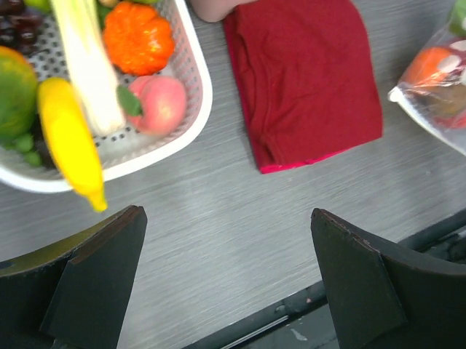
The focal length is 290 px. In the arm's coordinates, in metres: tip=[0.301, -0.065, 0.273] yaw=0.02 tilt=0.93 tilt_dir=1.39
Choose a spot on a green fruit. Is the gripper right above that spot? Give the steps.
Green fruit: pixel (18, 79)
Where the gripper would land: (181, 194)
Error right in the picture: about -0.159 m
Error up in the picture: about 0.111 m
Picture right, in the arm's axes = (cos(yaw), sin(yaw)) = (cos(0.02), sin(0.02)) = (1.000, 0.020)
Picture up, in the arm's axes = (-sin(yaw), cos(yaw)) = (-0.020, 1.000)
Move = error right * picture right + error up * picture up = -0.159 * (1.000, 0.020) + 0.111 * (-0.020, 1.000) = (-0.161, 0.108) m
New position = tip + move = (0.301, -0.065) + (-0.161, 0.108) = (0.140, 0.043) m
Distance to move = sqrt((-0.161)^2 + 0.108^2) = 0.194 m
Lined up (within 0.02 m)? 0.194 >= 0.02, so no
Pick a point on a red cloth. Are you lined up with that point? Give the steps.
Red cloth: pixel (300, 52)
Where the gripper would land: (181, 194)
Error right in the picture: about 0.166 m
Error up in the picture: about 0.205 m
Picture right, in the arm's axes = (cos(yaw), sin(yaw)) = (cos(0.02), sin(0.02)) = (1.000, 0.020)
Picture up, in the arm's axes = (-sin(yaw), cos(yaw)) = (-0.020, 1.000)
Move = error right * picture right + error up * picture up = 0.166 * (1.000, 0.020) + 0.205 * (-0.020, 1.000) = (0.162, 0.208) m
New position = tip + move = (0.301, -0.065) + (0.162, 0.208) = (0.463, 0.143) m
Distance to move = sqrt(0.162^2 + 0.208^2) = 0.264 m
Lined up (within 0.02 m)? 0.264 >= 0.02, so no
